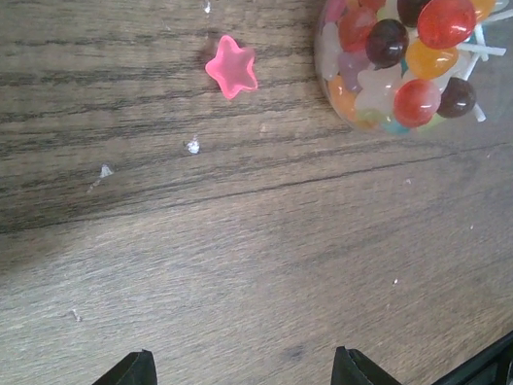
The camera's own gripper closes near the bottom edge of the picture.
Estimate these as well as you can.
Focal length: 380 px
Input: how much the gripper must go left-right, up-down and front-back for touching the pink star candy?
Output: Left: 5 mm, up: 68 mm, forward: 78 mm
